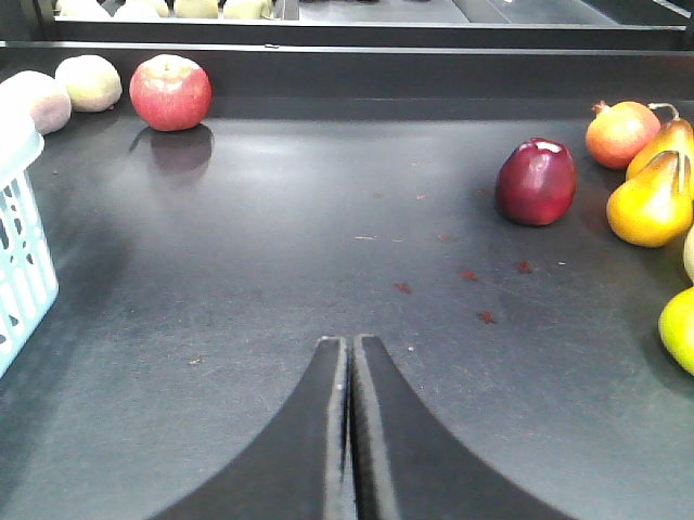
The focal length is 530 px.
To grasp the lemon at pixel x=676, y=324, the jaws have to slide right.
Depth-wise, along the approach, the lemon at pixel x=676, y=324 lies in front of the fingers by 9.9 inches.
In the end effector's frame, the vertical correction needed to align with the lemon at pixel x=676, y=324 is 5.2 inches down.
